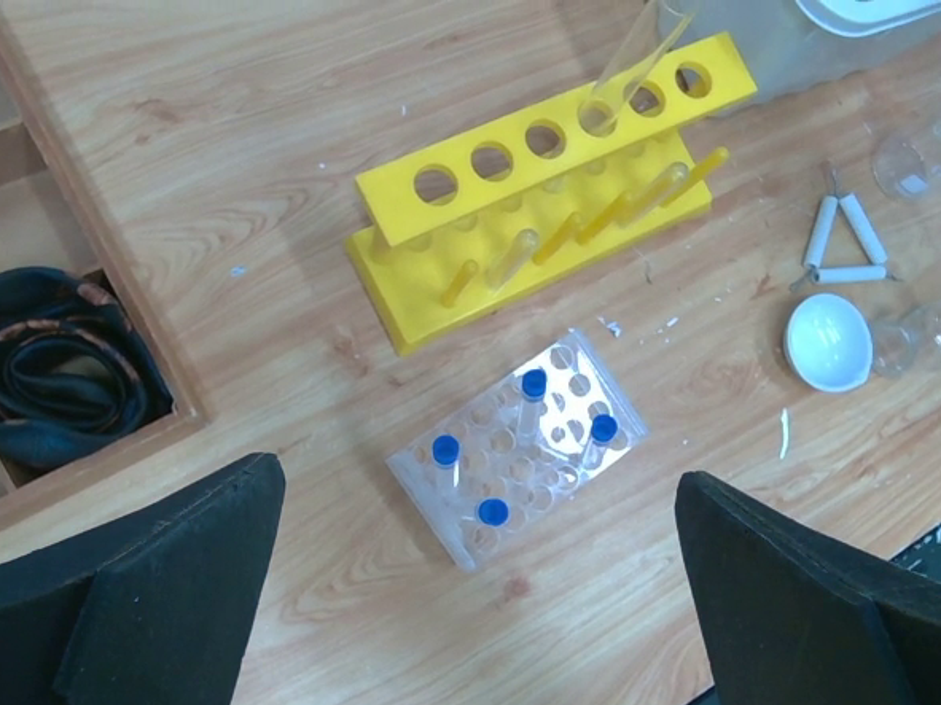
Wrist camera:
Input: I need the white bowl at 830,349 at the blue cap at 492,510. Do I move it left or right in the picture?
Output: left
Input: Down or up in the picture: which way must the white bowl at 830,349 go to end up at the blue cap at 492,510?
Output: down
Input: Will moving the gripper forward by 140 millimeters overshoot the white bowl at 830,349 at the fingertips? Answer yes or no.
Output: no
